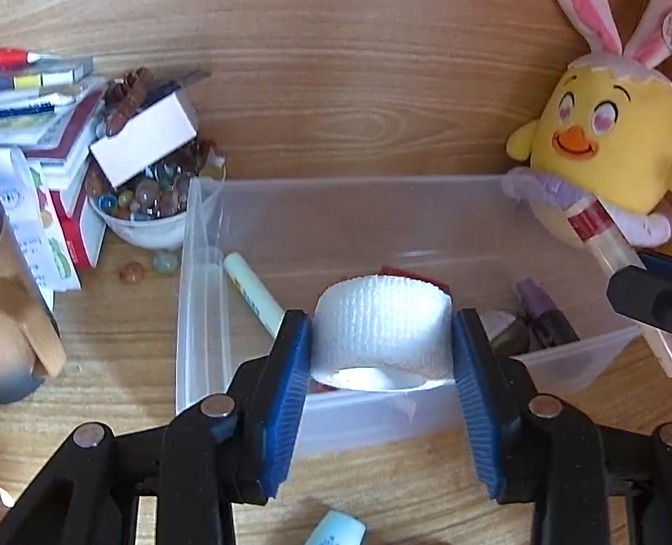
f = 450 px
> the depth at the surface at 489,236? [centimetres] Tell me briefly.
36.0 centimetres.
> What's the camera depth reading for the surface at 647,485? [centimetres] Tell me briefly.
6.0 centimetres, roughly.
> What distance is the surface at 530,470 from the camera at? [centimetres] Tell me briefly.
Its depth is about 7.0 centimetres.
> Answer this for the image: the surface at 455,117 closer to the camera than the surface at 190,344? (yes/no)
no
